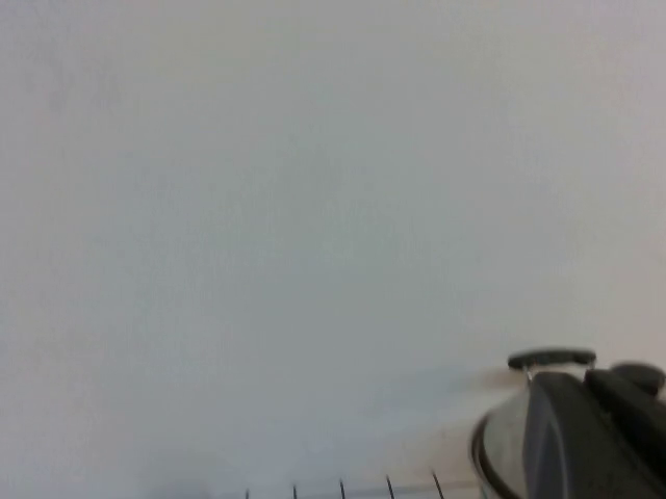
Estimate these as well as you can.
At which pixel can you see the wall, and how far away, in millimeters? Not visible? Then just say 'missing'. 312,207, 591 mm
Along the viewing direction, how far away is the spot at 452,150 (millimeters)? About 587 mm.
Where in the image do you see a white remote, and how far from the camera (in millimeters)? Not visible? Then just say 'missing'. missing
